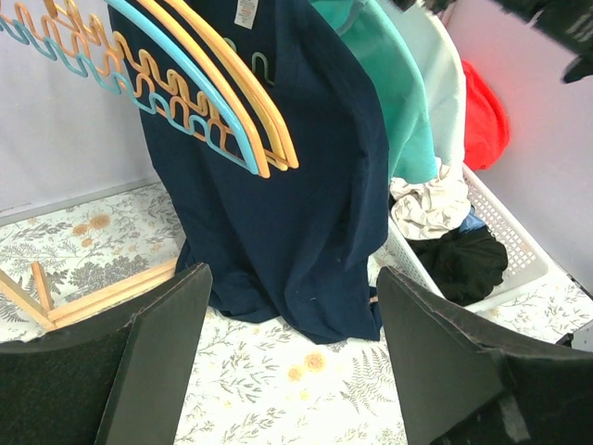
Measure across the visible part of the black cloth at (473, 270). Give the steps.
Real span ~ 14.8 cm
Endpoints: (448, 233), (489, 293)
Apparent span = sqrt((489 - 448)**2 + (293 - 233)**2) = 73 px
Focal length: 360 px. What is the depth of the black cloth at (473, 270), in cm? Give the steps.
Distance = focal length * real span / apparent span = 360 * 14.8 / 73 = 73.0 cm
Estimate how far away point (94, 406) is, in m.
0.07
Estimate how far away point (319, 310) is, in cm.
61.9
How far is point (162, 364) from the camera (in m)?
0.10
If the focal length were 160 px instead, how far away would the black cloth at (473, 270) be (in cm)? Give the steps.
Distance = focal length * real span / apparent span = 160 * 14.8 / 73 = 32.4 cm
